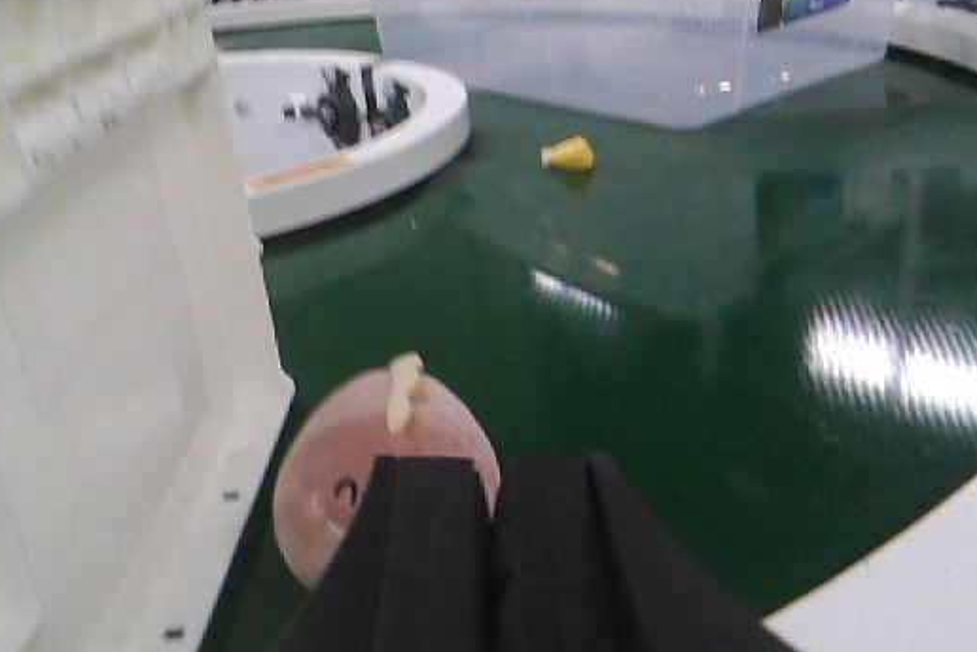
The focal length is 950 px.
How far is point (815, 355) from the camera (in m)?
0.48
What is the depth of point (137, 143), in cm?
35.2
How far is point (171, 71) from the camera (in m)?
0.36
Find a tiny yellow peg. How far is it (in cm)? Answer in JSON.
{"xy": [567, 152], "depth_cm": 80.2}
